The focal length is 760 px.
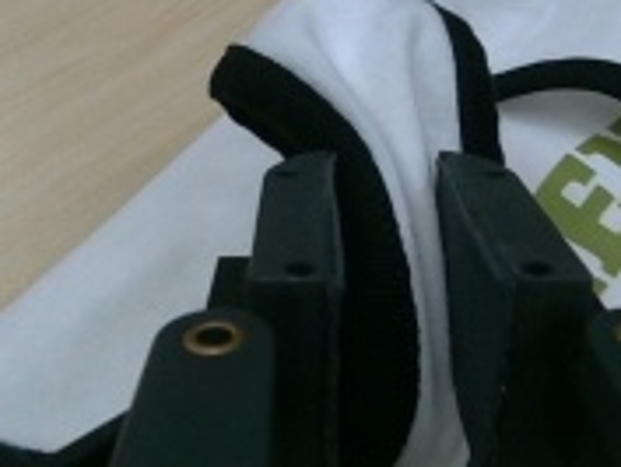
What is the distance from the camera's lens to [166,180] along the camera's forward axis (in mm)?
180

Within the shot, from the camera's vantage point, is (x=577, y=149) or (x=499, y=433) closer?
(x=499, y=433)

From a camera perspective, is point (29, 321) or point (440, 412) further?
point (29, 321)

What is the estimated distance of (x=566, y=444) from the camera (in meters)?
0.08

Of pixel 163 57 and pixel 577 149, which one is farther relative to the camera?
pixel 163 57

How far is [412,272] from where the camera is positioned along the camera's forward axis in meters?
0.10

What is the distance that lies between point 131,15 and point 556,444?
17.7 cm

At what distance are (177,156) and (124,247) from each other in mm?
28

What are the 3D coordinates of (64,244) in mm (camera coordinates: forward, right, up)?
(173, -55, -2)

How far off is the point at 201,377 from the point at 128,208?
0.378 feet

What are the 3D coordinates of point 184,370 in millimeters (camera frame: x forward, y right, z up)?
(67, -11, -12)

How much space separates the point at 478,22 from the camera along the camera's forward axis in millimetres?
199

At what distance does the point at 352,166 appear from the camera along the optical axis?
0.366 feet

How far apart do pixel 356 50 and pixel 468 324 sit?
0.06 metres

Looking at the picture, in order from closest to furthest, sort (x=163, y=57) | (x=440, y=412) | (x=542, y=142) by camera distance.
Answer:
1. (x=440, y=412)
2. (x=542, y=142)
3. (x=163, y=57)

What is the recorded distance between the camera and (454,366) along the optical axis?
0.319ft

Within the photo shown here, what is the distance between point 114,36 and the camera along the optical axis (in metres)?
0.21

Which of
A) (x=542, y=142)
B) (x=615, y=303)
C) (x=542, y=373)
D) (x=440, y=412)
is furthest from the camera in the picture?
(x=542, y=142)

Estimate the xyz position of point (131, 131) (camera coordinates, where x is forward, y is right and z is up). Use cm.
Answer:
(19.1, -4.5, 2.6)

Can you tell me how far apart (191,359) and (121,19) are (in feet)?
0.56

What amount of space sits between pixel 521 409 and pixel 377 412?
0.02 meters

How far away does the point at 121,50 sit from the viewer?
0.684 feet

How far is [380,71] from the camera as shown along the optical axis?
0.13 metres
